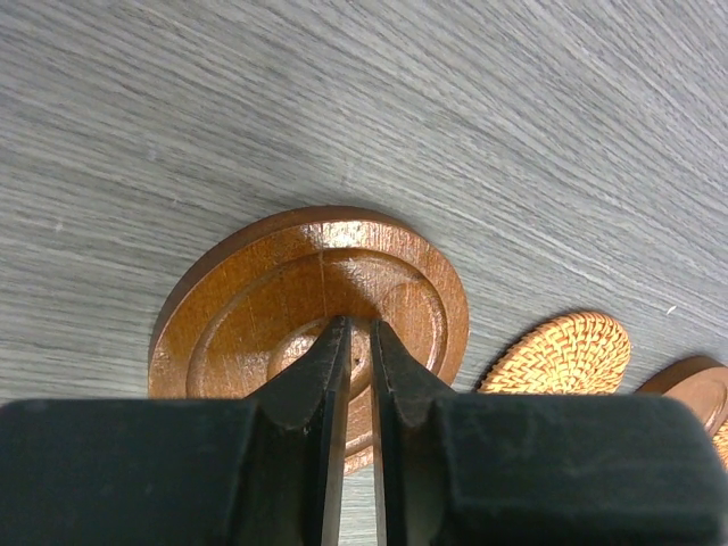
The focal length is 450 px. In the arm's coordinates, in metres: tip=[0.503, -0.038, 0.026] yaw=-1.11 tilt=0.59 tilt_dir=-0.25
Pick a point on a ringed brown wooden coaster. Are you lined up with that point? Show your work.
Ringed brown wooden coaster: at (251, 306)
Going straight down, the gripper lands at: (357, 325)
Offset right in the image ≈ -0.034 m
Offset up in the image ≈ 0.016 m
Image right, in the arm's axes = (cos(yaw), sin(yaw)) = (cos(-1.11), sin(-1.11)) = (0.445, -0.896)
Image up, in the arm's axes = (-sin(yaw), cos(yaw)) = (0.896, 0.445)
Move = offset right × image right + offset up × image up = -0.034 × (0.445, -0.896) + 0.016 × (0.896, 0.445) = (-0.001, 0.038) m
New position = tip + move = (0.503, -0.038) + (-0.001, 0.038) = (0.502, 0.000) m
Length of the move = √((-0.001)² + 0.038²) = 0.038 m
Lined up (within 0.02 m)? 0.038 ≥ 0.02, so no
